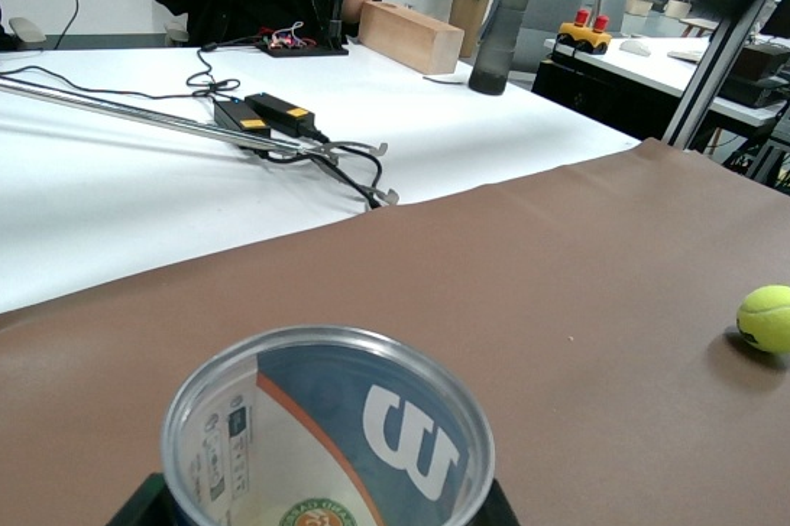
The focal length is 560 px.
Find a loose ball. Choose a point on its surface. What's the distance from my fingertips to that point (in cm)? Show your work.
Where the fingertips would meet: at (323, 517), depth ≈ 16.4 cm
Loose ball: at (774, 318), depth ≈ 53.4 cm
Ahead = object depth − fingertip depth = 53.4 − 16.4 = 37.0 cm
Right of the fingertips ≈ 41.0 cm
Down from the fingertips ≈ -4.9 cm
Distance = √(ahead² + right² + down²) = √(37.0² + 41.0² + (-4.9)²) = 55.4 cm
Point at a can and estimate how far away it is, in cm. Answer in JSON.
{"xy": [413, 445], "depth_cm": 17.6}
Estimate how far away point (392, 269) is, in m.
0.565
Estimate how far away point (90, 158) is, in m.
0.661
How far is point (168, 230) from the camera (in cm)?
56.8
